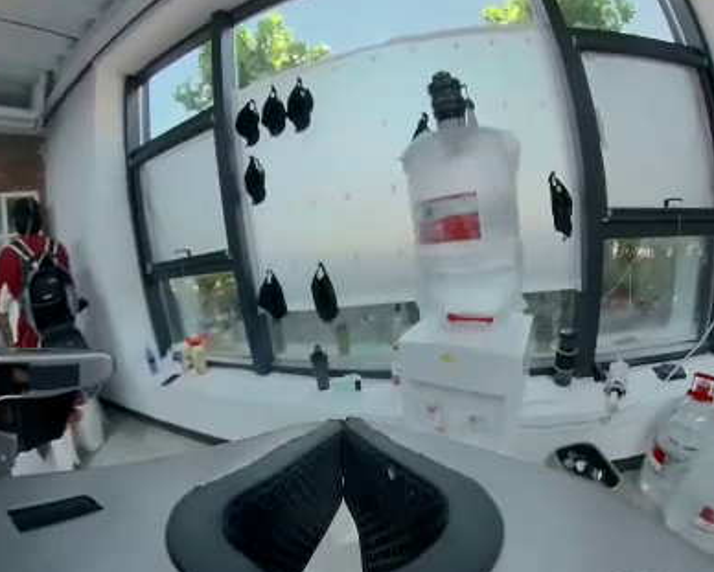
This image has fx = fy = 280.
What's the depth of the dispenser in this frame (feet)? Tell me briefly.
Estimated at 1.9 ft.
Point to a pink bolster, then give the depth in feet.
I don't see a pink bolster.
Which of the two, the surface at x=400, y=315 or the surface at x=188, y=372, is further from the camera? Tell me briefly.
I'd go with the surface at x=188, y=372.
